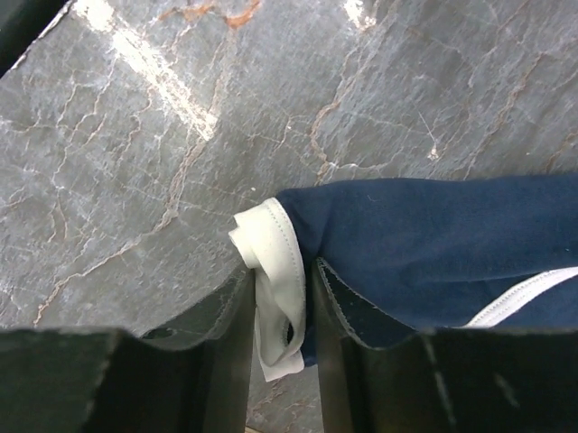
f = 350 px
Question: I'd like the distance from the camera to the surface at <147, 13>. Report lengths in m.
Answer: Approximately 0.117 meters.

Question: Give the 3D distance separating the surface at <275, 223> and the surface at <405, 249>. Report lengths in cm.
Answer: My estimate is 5.4 centimeters.

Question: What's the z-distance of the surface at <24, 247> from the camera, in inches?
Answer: 5.7 inches, roughly.

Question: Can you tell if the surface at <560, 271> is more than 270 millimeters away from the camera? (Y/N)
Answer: N

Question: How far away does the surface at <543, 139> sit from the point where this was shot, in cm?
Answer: Estimated at 14.0 centimeters.

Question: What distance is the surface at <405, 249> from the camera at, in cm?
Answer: It's about 14.3 centimeters away.

